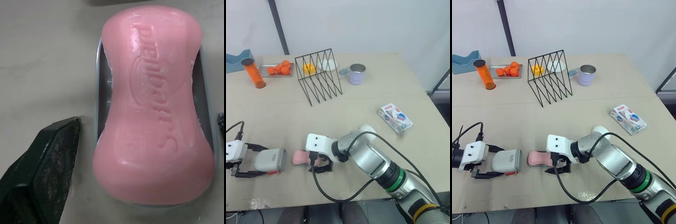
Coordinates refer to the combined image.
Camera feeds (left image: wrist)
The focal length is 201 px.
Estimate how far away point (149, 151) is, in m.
0.072
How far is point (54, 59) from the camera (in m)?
0.124
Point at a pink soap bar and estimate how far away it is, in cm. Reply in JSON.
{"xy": [154, 128], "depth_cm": 7.5}
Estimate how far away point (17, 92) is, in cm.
12.0
